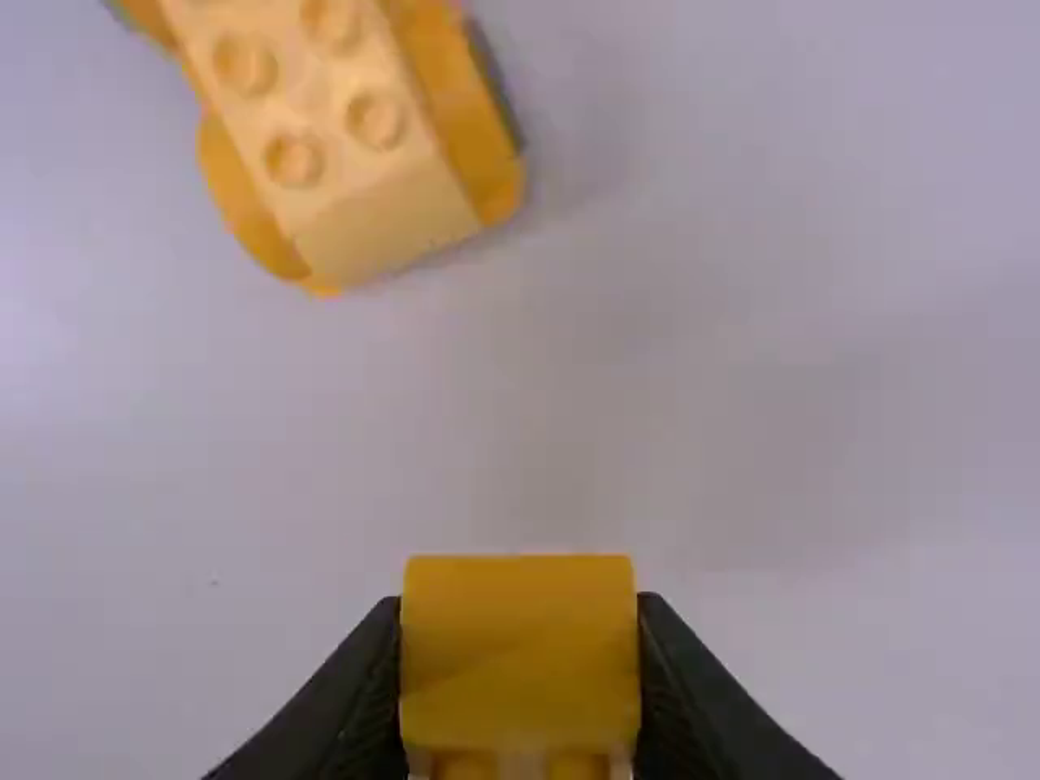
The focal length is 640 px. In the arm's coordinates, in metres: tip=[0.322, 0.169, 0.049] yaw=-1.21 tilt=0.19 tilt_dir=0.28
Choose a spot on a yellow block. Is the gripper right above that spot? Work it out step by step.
Yellow block: at (520, 673)
Spot straight below the gripper: (526, 631)
Gap right in the image ≈ -0.001 m
Gap up in the image ≈ 0.001 m
Image right, in the arm's axes = (cos(yaw), sin(yaw)) = (cos(-1.21), sin(-1.21)) = (0.353, -0.936)
Image up, in the arm's axes = (-sin(yaw), cos(yaw)) = (0.936, 0.353)
Move = gap right × image right + gap up × image up = -0.001 × (0.353, -0.936) + 0.001 × (0.936, 0.353) = (0.001, 0.001) m
Target = tip + move = (0.322, 0.169) + (0.001, 0.001) = (0.323, 0.170) m
Length of the move = √(0.001² + 0.001²) = 0.001 m
Lined up (within 0.02 m)? 0.001 < 0.02, so yes
